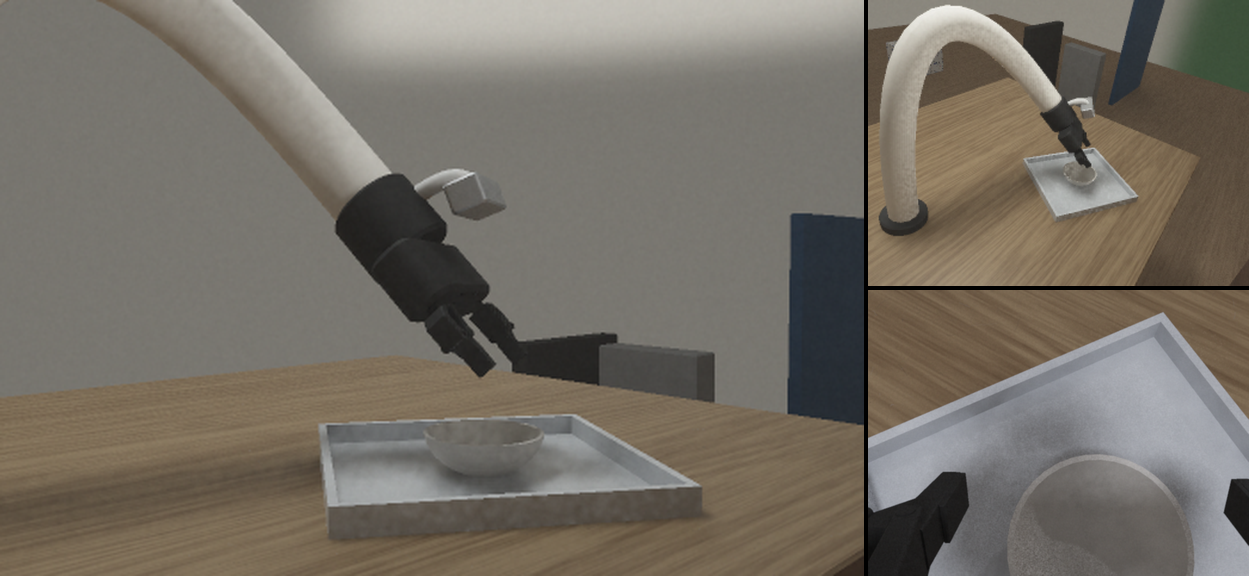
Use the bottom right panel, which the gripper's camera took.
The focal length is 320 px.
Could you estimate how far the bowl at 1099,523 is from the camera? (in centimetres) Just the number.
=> 17.7
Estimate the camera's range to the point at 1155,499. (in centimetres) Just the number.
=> 16.7
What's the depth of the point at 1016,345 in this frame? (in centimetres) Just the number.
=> 22.7
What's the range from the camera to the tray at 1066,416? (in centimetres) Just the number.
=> 20.4
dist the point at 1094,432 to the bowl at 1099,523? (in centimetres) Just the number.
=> 5.6
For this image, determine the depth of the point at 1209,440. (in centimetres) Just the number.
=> 20.1
